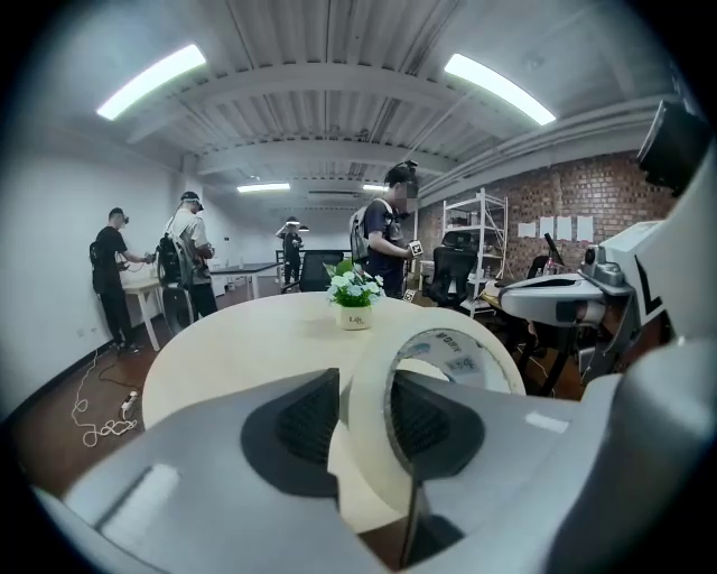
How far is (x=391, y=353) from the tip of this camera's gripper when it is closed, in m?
0.036

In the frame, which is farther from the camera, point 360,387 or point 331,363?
point 331,363

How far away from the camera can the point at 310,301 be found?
0.813 meters

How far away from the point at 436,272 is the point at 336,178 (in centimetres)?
400.3

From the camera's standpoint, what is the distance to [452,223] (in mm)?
2714

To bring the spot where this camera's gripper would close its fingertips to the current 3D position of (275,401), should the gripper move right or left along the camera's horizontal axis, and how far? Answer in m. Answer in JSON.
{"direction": "left", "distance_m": 0.040}

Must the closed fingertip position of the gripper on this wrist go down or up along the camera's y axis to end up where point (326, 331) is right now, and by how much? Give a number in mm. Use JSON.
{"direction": "down", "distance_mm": 91}

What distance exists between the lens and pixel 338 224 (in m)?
4.836

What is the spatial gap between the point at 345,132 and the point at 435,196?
2.629 metres

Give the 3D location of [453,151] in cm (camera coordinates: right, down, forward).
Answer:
(179.1, -253.1, 242.2)

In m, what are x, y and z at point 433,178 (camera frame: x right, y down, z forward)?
(1.727, -2.476, 3.311)

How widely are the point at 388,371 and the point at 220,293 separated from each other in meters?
4.389

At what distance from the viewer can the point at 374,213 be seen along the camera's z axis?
106.9 cm

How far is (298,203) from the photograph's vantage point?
450.6cm

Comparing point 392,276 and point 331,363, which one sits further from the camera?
point 392,276

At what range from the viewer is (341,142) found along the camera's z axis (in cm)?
242.9

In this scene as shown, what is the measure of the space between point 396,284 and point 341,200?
4313 mm

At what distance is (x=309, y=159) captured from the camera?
8.206 feet

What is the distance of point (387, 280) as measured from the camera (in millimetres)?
1203

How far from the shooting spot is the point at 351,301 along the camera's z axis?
51.8 centimetres

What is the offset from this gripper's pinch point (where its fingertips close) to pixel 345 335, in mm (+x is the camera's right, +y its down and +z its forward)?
(-45, 98, 392)

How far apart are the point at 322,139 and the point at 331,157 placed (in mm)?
386

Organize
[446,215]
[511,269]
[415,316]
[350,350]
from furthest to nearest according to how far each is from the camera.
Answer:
[446,215]
[511,269]
[350,350]
[415,316]

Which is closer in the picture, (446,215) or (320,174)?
(446,215)

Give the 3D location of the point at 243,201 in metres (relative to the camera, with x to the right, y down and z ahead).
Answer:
(-3.312, -2.472, 4.047)

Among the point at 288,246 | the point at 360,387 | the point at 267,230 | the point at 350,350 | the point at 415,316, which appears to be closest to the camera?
the point at 360,387

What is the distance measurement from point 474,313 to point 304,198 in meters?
4.986
